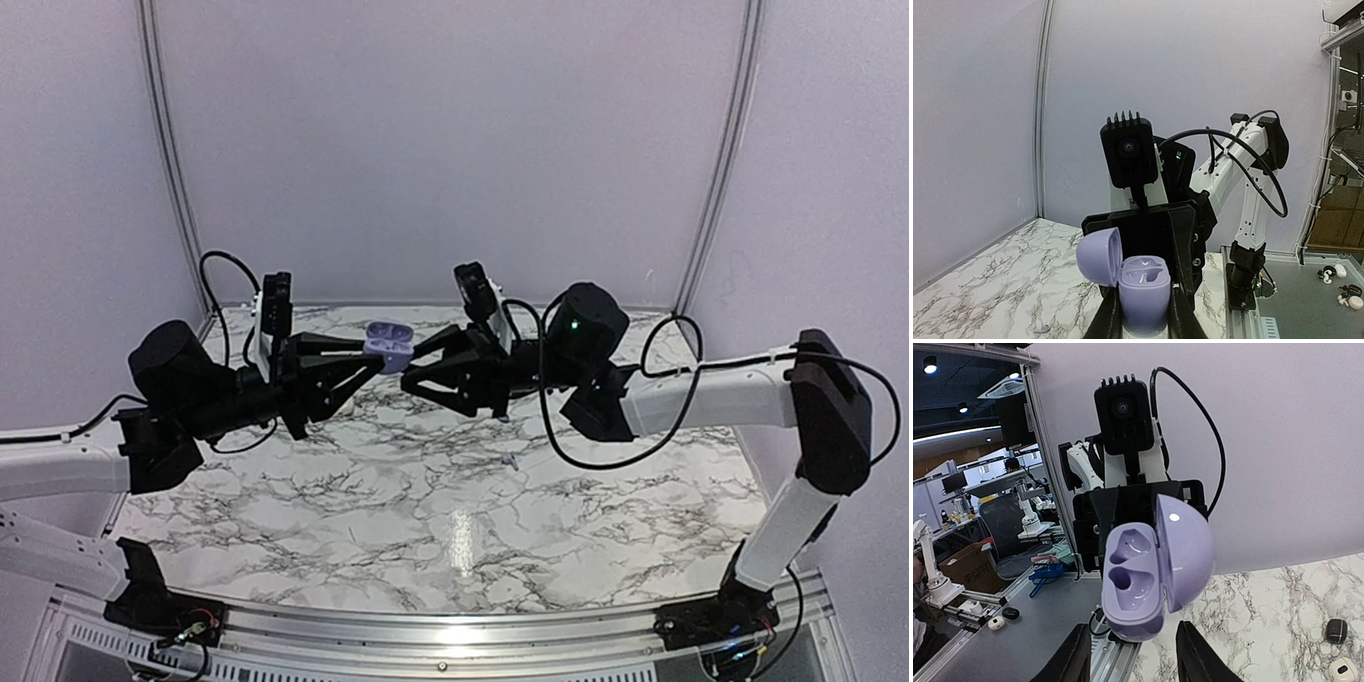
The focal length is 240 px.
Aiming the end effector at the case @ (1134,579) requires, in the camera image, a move up.
